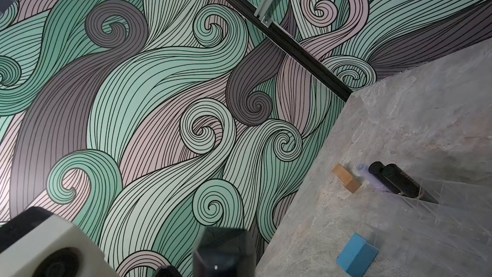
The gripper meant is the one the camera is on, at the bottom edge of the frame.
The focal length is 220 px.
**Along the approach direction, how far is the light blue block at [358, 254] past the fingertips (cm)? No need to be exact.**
roughly 16 centimeters

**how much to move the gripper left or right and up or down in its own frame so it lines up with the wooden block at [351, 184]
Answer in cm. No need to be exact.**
26 centimeters to the right, then 18 centimeters down

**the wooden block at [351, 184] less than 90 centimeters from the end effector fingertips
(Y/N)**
Y

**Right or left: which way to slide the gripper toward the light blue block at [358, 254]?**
right

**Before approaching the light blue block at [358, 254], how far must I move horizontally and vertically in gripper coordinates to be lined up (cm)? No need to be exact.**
20 centimeters to the right, then 19 centimeters down

